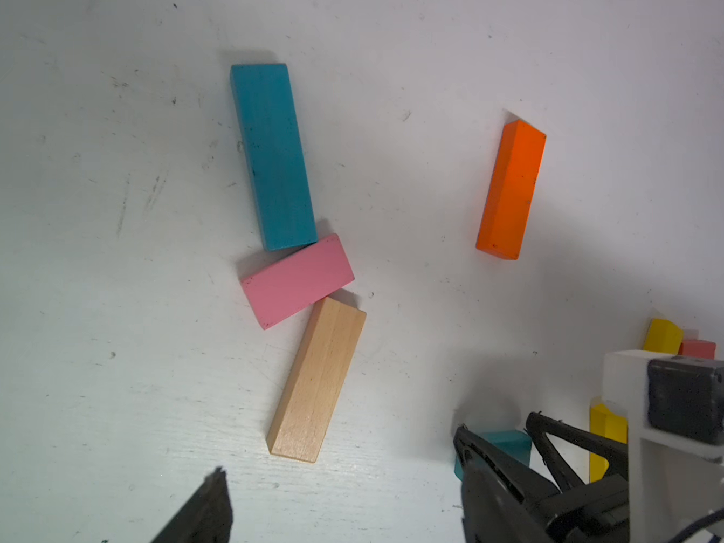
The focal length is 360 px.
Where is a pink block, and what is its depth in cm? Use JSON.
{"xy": [298, 279], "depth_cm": 20.0}
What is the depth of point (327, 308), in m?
0.208
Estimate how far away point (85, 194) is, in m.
0.173
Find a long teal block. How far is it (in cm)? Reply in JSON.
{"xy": [271, 157], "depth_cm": 19.1}
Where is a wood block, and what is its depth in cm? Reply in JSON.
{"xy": [316, 378], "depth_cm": 20.9}
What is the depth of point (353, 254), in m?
0.226
